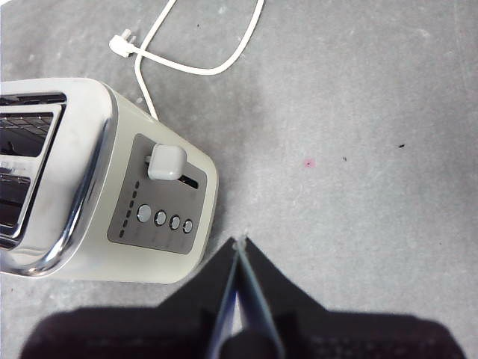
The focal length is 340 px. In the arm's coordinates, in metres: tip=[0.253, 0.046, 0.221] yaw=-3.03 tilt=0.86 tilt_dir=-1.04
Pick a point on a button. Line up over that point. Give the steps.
Button: pixel (143, 215)
Going straight down, the gripper lands at: (338, 286)
Error right in the picture: about -0.123 m
Error up in the picture: about 0.046 m
Picture right, in the arm's axes = (cos(yaw), sin(yaw)) = (cos(-3.03), sin(-3.03)) = (-0.994, -0.111)
Picture up, in the arm's axes = (-sin(yaw), cos(yaw)) = (0.111, -0.994)
Move = error right * picture right + error up * picture up = -0.123 * (-0.994, -0.111) + 0.046 * (0.111, -0.994) = (0.127, -0.032) m
Goal = tip + move = (0.253, 0.046) + (0.127, -0.032) = (0.380, 0.014) m
Distance to move = sqrt(0.127^2 + (-0.032)^2) = 0.131 m
Lined up to begin with (within 0.02 m)? 0.131 >= 0.02, so no
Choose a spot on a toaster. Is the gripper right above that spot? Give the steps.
Toaster: pixel (108, 196)
Going straight down, the gripper lands at: (338, 286)
Error right in the picture: about -0.123 m
Error up in the picture: about 0.050 m
Picture right, in the arm's axes = (cos(yaw), sin(yaw)) = (cos(-3.03), sin(-3.03)) = (-0.994, -0.111)
Picture up, in the arm's axes = (-sin(yaw), cos(yaw)) = (0.111, -0.994)
Move = error right * picture right + error up * picture up = -0.123 * (-0.994, -0.111) + 0.050 * (0.111, -0.994) = (0.128, -0.036) m
Goal = tip + move = (0.253, 0.046) + (0.128, -0.036) = (0.381, 0.010) m
Distance to move = sqrt(0.128^2 + (-0.036)^2) = 0.133 m
Lined up (within 0.02 m)? 0.133 >= 0.02, so no
